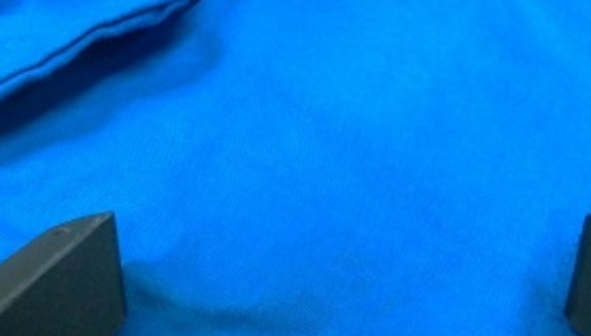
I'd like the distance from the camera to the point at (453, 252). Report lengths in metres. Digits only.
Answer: 0.089
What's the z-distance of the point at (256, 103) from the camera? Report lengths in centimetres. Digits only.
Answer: 10.8
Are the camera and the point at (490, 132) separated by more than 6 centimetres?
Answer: yes
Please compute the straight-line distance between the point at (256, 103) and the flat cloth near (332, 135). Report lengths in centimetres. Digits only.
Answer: 1.9
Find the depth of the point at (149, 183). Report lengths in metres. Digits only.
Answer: 0.096
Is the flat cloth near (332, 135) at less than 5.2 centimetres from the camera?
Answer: no
